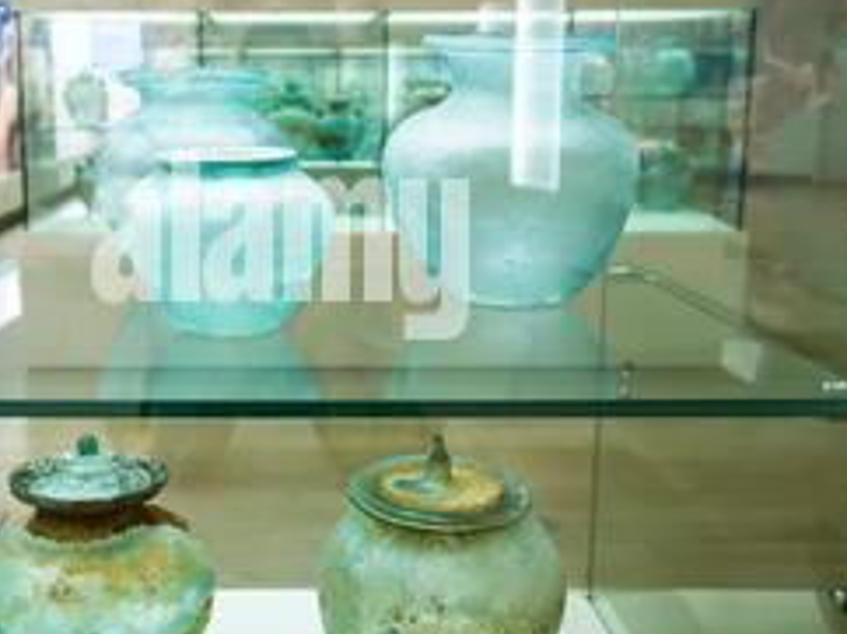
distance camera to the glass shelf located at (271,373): 1342 mm
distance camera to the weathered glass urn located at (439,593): 1375 mm
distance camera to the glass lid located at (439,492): 1421 mm
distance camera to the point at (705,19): 1593 mm
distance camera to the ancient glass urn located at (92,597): 1381 mm
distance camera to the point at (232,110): 1552 mm
